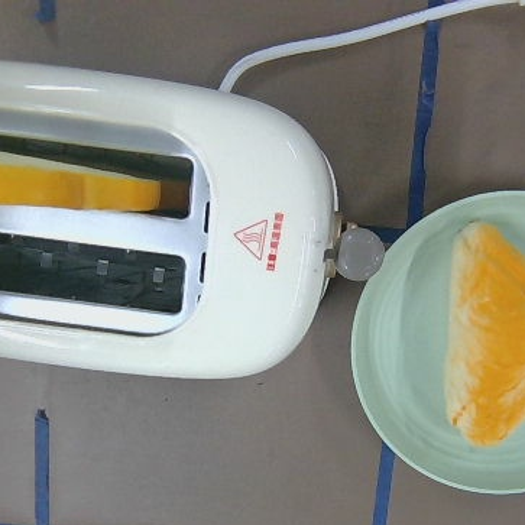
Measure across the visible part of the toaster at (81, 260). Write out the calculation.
Physical span ≈ 12.6 cm
Edge pixels: (69, 364), (105, 74)
Span in the image = √((105 − 69)² + (364 − 74)²) = 292 px
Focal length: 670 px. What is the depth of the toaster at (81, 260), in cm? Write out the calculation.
Depth = focal length × physical span ÷ span in the image = 670 × 12.6 ÷ 292 = 28.9 cm
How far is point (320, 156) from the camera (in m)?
0.291
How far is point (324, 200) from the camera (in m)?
0.292
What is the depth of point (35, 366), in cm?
46.7
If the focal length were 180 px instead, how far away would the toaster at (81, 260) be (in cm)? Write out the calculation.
Depth = focal length × physical span ÷ span in the image = 180 × 12.6 ÷ 292 = 7.8 cm
